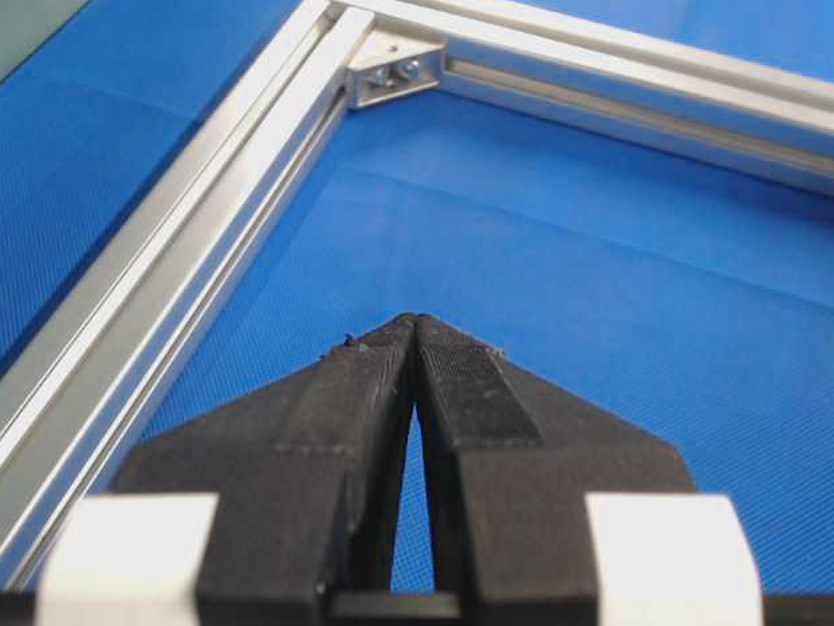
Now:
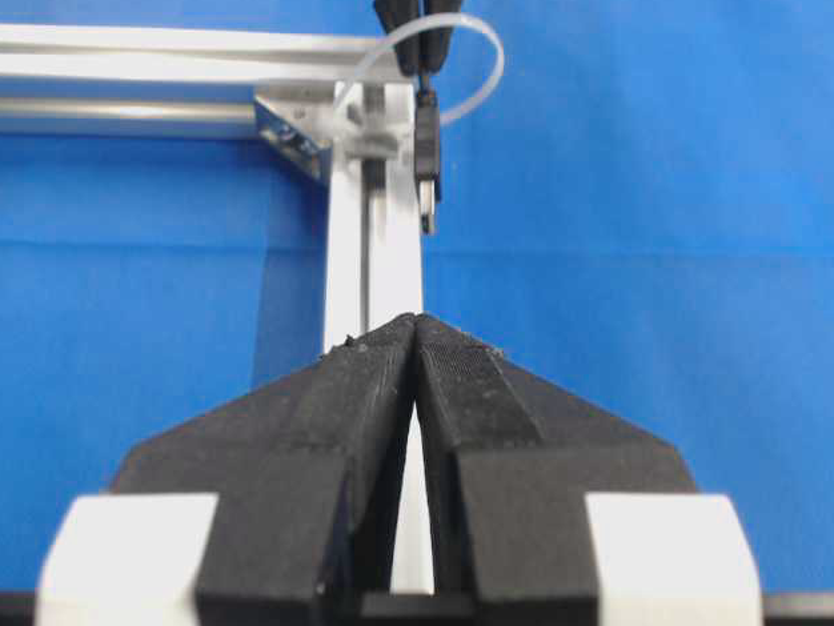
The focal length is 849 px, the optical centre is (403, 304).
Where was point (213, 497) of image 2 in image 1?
on the gripper
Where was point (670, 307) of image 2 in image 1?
out of view
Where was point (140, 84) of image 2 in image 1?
[776, 124]
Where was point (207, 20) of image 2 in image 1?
[795, 65]
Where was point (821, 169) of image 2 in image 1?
out of view
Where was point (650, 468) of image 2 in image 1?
on the gripper
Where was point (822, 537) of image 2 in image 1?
out of view
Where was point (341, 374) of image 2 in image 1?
on the gripper
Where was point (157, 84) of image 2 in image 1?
[793, 128]
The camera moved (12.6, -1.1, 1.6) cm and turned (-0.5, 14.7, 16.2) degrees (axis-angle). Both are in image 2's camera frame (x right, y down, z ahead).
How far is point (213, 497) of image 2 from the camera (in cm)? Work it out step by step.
Match in image 1: it moves with the camera, so can't triangulate
Depth: about 7.0 cm
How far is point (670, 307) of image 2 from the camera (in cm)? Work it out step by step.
Match in image 1: out of view, so can't triangulate
Depth: about 29.5 cm
